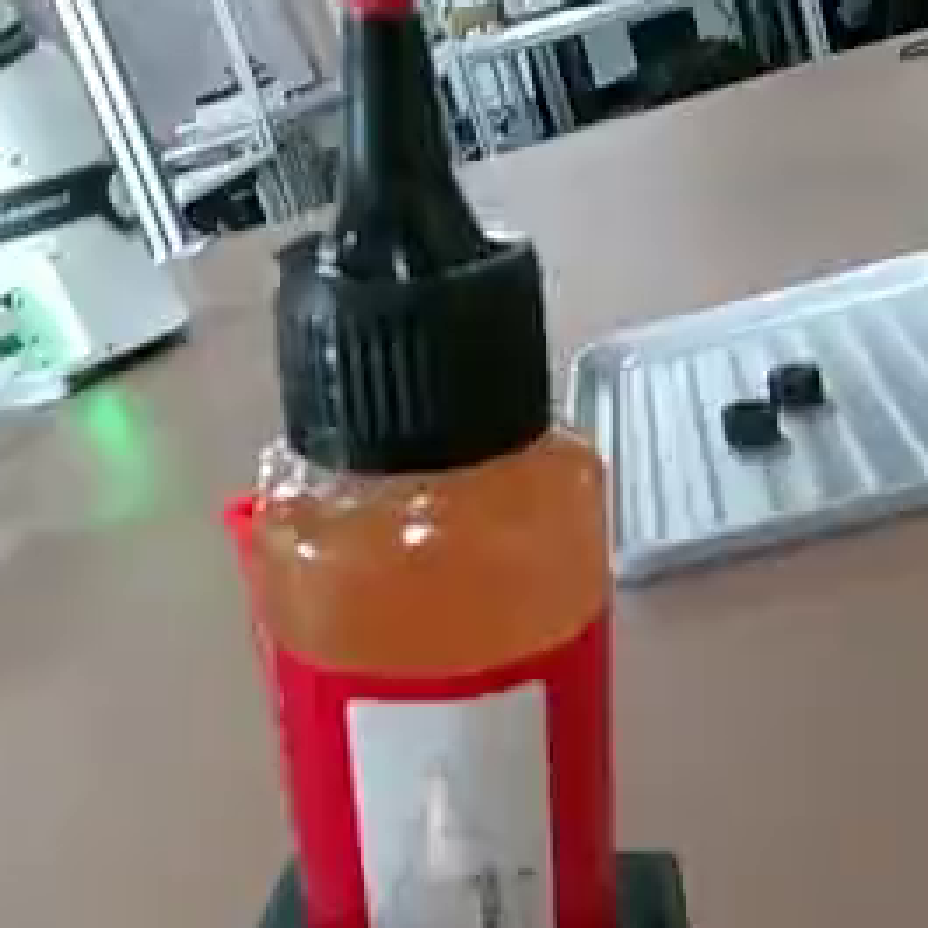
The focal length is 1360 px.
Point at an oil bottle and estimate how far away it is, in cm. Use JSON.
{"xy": [425, 551], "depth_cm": 10.5}
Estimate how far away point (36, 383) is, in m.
1.005
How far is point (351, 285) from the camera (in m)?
0.102
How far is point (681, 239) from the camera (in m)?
0.896
